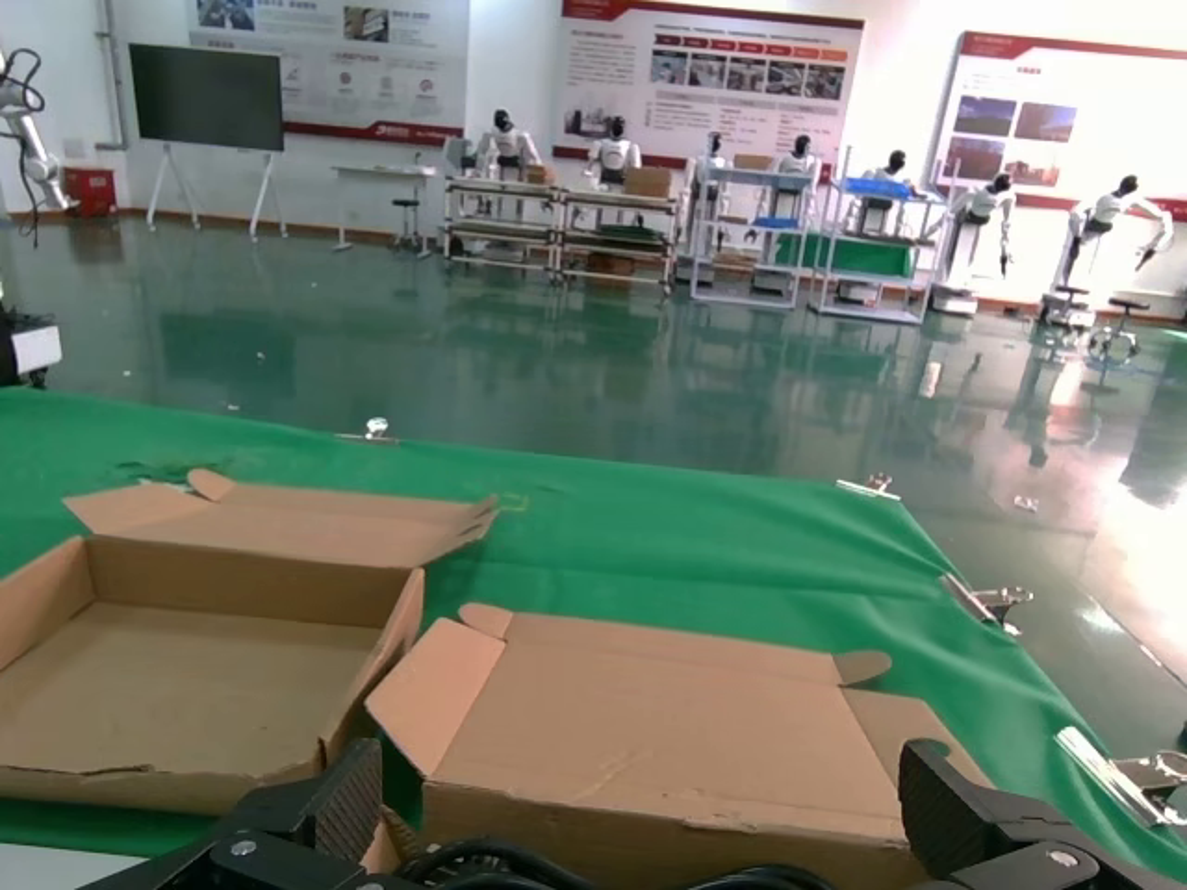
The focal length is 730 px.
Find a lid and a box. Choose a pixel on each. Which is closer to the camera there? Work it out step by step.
Lid: at (299, 523), depth ≈ 63.6 cm
Box: at (195, 649), depth ≈ 47.8 cm
Compare the depths: 47.8 < 63.6
Answer: box
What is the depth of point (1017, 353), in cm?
586.8
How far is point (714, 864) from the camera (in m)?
0.328
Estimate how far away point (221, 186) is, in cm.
680.2
